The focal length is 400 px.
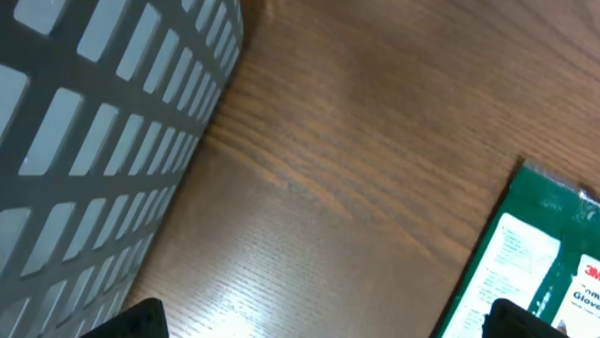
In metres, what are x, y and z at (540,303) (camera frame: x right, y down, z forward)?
(0.190, 0.106, 0.296)

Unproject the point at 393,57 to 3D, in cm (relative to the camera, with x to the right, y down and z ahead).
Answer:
(7.8, -9.2, 32.5)

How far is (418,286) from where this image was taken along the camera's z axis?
0.32 m

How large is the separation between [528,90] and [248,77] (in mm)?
233

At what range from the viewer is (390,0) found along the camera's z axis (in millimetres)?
328

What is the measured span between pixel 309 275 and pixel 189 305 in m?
0.10

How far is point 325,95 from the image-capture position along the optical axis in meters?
0.33

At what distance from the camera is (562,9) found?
1.052ft

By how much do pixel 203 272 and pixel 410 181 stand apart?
0.18m

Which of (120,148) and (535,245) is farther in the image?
(535,245)

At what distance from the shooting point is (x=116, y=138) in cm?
15.5

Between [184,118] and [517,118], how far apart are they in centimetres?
26.2

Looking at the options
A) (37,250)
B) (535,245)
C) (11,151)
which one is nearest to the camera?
(11,151)

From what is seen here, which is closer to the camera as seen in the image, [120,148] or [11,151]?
[11,151]

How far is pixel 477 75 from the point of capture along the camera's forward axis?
1.054 ft

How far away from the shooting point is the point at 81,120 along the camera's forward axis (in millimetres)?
127

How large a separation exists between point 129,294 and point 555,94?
1.274 ft

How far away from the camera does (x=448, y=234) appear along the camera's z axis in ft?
1.04

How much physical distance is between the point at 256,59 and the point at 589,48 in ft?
0.92

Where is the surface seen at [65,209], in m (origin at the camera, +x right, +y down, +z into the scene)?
(-0.081, 0.014, 0.142)

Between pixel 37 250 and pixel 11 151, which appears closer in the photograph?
pixel 11 151

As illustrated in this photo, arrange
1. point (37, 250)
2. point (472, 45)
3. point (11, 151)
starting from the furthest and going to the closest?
point (472, 45) → point (37, 250) → point (11, 151)

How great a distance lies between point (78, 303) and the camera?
7.71 inches
